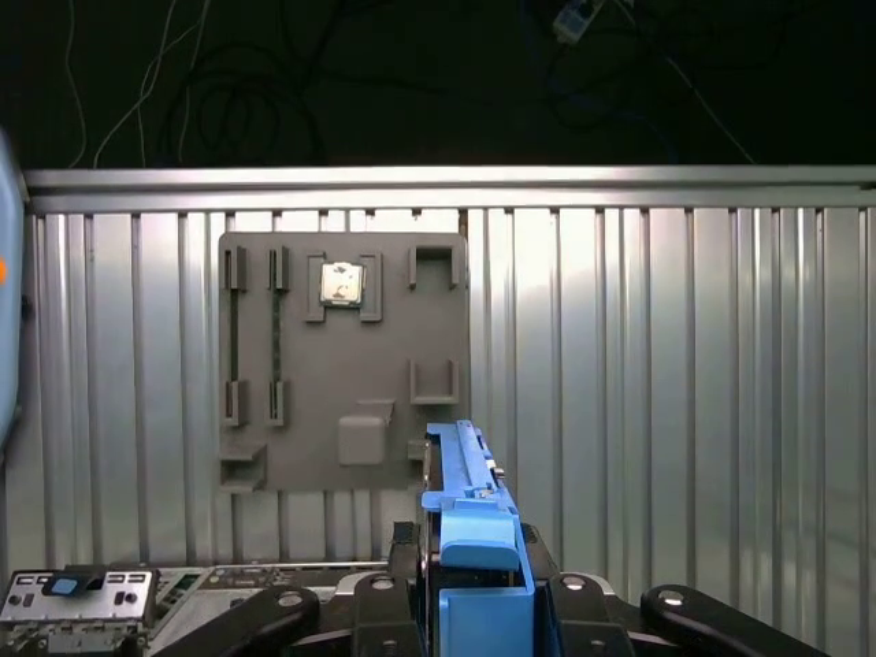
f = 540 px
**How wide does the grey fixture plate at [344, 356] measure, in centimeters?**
20.6 centimeters

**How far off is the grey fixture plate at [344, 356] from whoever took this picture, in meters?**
0.453 meters

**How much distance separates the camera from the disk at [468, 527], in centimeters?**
12.2 centimeters

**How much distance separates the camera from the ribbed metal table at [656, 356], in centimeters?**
46.9 centimeters

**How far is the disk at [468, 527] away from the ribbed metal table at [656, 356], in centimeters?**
39.3 centimeters

